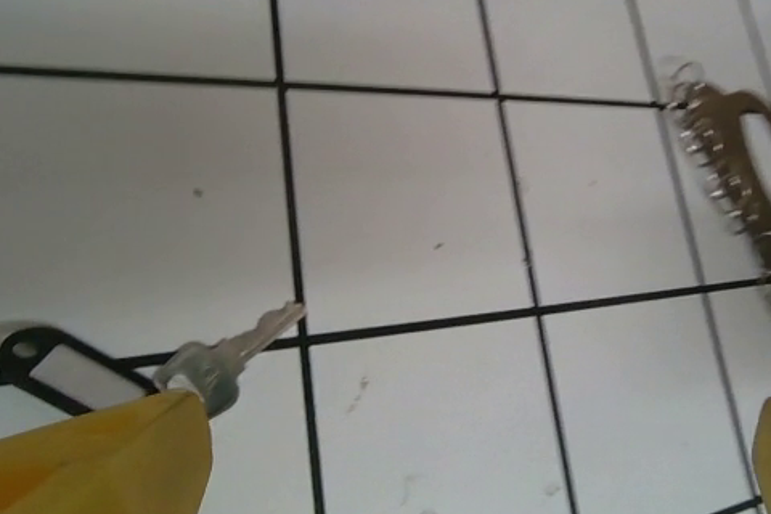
**Question:** Were the small grey key at (x=232, y=349) swapped with the black-framed white tag at (x=55, y=371), would the small grey key at (x=232, y=349) move toward the left side of the frame?
**Answer:** Yes

**Question:** Sliding the camera sideways to get the black-framed white tag at (x=55, y=371) out of the shot quickest, which way should it move, right or left?
**Answer:** Right

**Question:** Relative to the small grey key at (x=232, y=349), is a leftward gripper move in the camera view a move toward or away from it?
**Answer:** Toward

